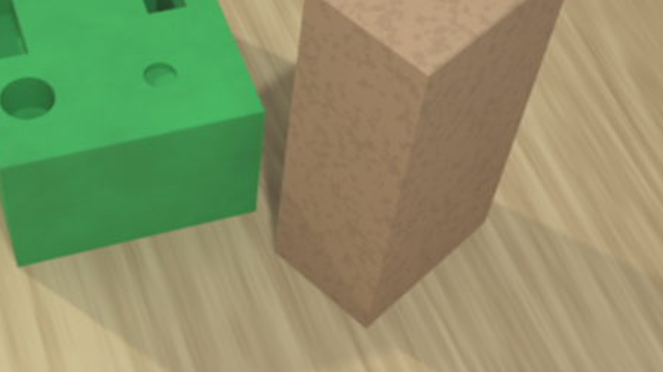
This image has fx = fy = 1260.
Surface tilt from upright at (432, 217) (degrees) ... 0
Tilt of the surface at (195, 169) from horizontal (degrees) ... 90
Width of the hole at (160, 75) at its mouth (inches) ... 0.5
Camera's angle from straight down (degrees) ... 37
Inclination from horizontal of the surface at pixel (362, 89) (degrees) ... 90
